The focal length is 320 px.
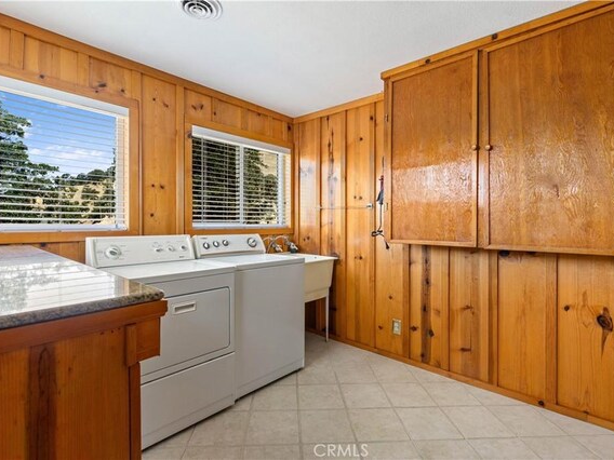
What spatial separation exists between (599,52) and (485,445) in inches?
84.0

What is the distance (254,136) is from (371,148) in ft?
3.65

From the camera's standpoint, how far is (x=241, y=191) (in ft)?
9.95

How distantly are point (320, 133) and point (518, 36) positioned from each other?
5.84ft

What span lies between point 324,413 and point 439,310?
1.16 metres

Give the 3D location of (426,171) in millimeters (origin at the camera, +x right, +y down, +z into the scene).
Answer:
(845, -418, 2259)

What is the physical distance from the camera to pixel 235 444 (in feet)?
5.48

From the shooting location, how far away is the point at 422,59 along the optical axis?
88.1 inches

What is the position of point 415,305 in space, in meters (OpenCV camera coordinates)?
(0.89, 0.62, 2.61)

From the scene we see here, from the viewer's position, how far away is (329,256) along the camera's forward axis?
3.24 meters

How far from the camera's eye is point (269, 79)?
98.7 inches

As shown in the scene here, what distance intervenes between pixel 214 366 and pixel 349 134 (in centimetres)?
231

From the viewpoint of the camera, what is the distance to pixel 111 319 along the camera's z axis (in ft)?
2.31

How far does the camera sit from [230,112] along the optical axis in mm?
2837

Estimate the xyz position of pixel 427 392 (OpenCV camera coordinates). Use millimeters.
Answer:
(829, 1122, 2198)

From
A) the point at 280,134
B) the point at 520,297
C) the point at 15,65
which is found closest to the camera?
the point at 15,65

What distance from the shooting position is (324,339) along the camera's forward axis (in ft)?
10.5

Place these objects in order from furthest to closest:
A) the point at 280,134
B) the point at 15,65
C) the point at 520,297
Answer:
the point at 280,134
the point at 520,297
the point at 15,65

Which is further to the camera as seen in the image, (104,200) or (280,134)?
(280,134)

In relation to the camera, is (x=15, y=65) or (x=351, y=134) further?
(x=351, y=134)

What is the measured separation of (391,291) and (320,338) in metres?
0.94

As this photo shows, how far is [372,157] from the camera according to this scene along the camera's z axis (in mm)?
2890

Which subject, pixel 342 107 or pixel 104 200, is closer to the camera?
pixel 104 200
